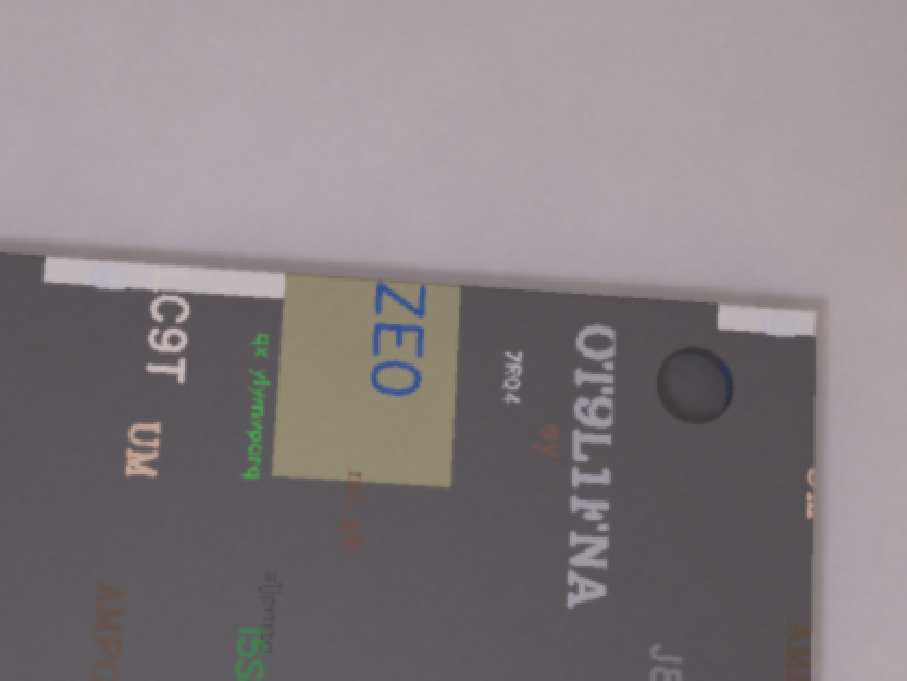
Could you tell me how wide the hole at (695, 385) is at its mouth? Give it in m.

around 0.013 meters

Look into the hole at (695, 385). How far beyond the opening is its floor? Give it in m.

around 0.005 meters

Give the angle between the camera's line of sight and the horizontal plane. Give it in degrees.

around 76 degrees

